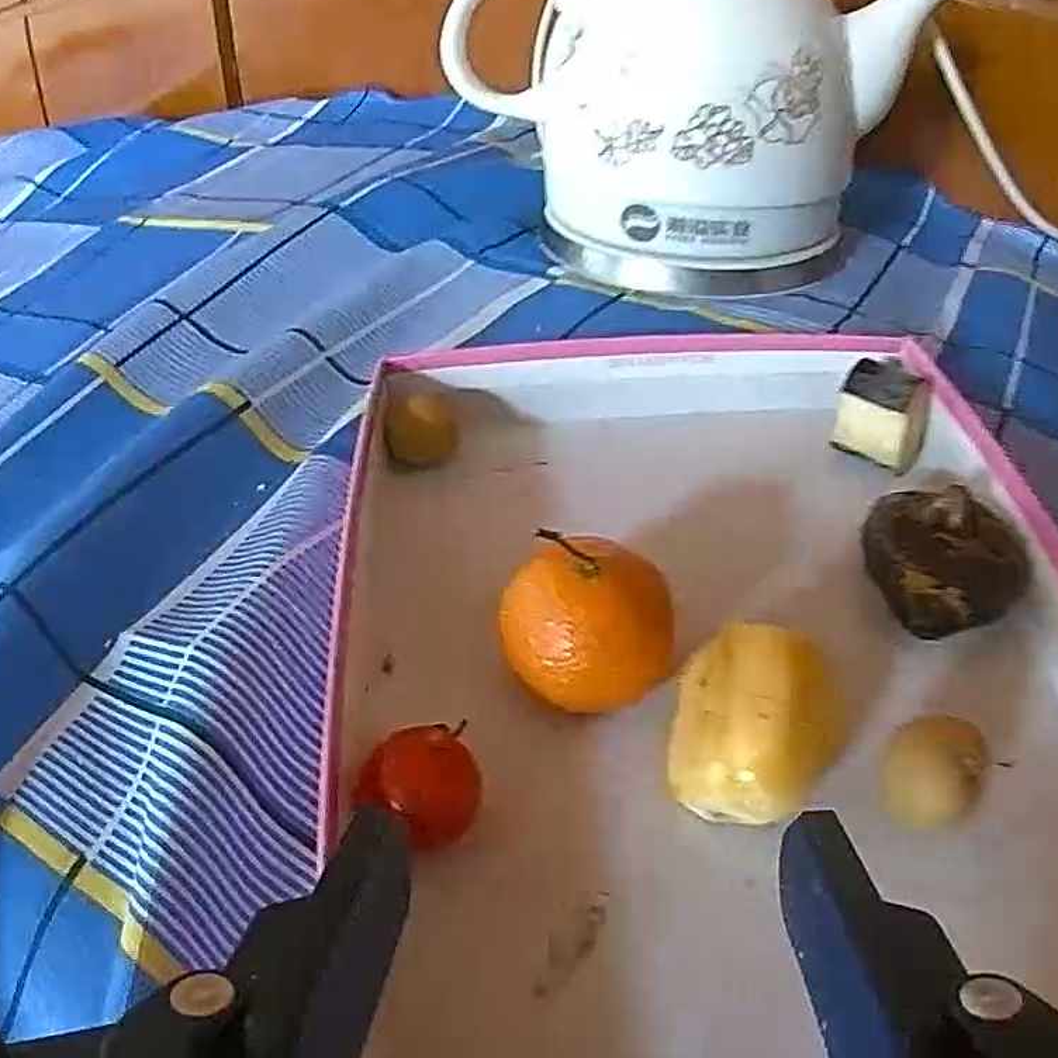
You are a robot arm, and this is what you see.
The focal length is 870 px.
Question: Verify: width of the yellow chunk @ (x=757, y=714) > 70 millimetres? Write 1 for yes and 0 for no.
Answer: 0

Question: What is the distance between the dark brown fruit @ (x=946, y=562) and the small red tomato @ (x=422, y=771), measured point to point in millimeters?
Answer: 143 millimetres.

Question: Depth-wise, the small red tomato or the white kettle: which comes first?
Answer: The small red tomato.

